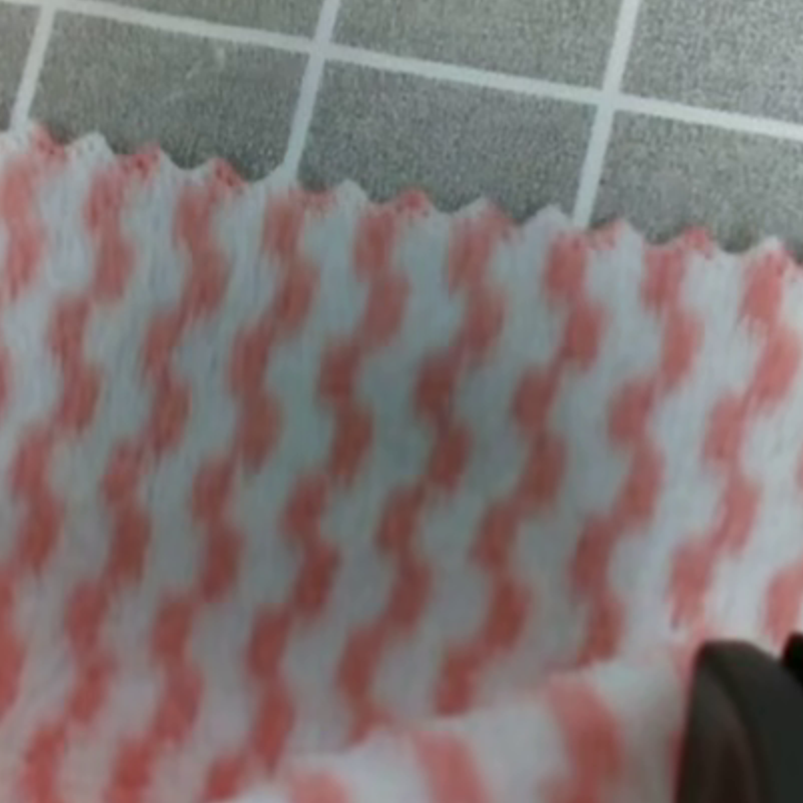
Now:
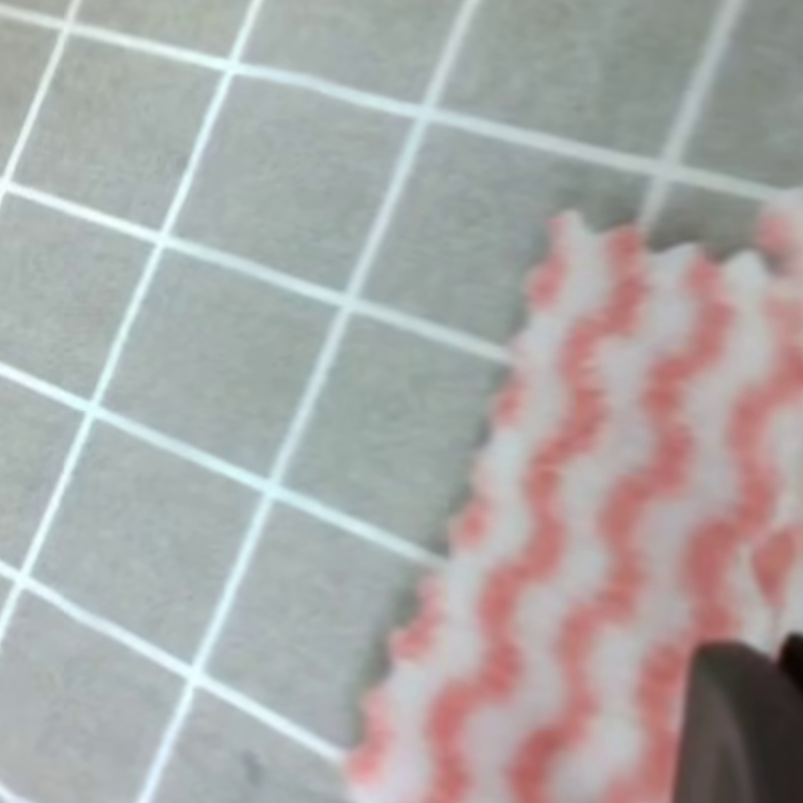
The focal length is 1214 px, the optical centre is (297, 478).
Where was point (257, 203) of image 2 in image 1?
out of view
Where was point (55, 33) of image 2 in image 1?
out of view
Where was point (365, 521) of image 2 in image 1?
out of view
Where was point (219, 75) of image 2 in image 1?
out of view
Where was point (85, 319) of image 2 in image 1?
out of view
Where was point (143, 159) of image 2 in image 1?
out of view
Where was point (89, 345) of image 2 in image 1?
out of view
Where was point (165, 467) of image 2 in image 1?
out of view
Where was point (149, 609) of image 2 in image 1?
out of view
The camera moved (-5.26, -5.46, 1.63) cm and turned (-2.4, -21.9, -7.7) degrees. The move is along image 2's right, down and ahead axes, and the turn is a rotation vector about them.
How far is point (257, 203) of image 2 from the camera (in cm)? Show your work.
In image 1: out of view, so can't triangulate
Depth ≈ 25.4 cm
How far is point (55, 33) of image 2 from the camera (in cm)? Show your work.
In image 1: out of view, so can't triangulate
Depth ≈ 28.7 cm
